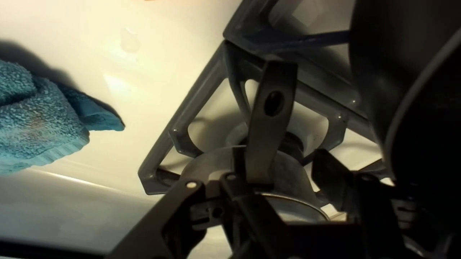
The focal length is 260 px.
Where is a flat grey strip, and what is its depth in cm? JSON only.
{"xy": [269, 126], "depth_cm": 15.5}
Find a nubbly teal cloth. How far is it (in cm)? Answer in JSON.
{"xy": [40, 122], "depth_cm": 19.5}
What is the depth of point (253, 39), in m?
0.174
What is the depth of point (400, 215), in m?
0.115
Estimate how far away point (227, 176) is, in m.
0.124
